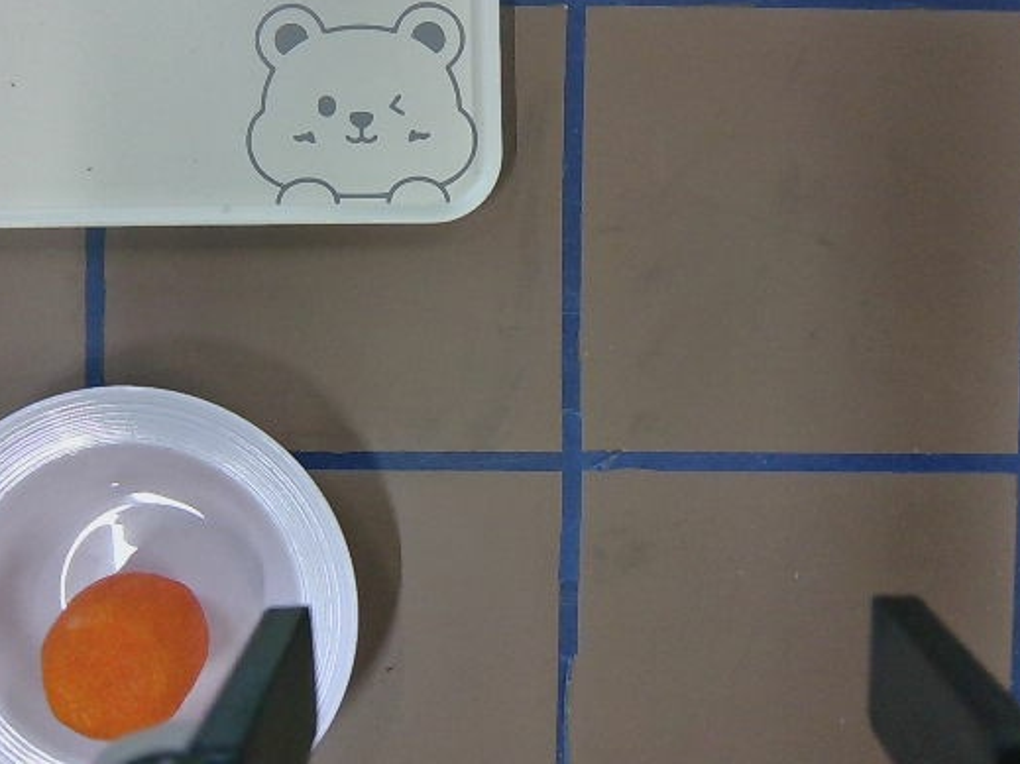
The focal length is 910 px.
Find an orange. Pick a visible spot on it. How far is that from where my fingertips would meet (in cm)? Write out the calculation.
Where the fingertips would meet: pixel (586, 621), depth ≈ 16.0 cm
Orange: pixel (128, 645), depth ≈ 41.0 cm
Ahead = object depth - fingertip depth = 41.0 - 16.0 = 25.0 cm
Right of the fingertips ≈ -18.7 cm
Down from the fingertips ≈ 10.1 cm
Straight-line distance = sqrt(ahead^2 + right^2 + down^2) = sqrt(25.0^2 + (-18.7)^2 + 10.1^2) = 32.8 cm
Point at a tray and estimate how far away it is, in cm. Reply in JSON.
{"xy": [164, 22], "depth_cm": 46.3}
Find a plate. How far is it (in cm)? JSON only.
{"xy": [93, 484], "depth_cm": 45.7}
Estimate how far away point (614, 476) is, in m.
0.48
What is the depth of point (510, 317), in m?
0.47
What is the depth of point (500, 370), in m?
0.47
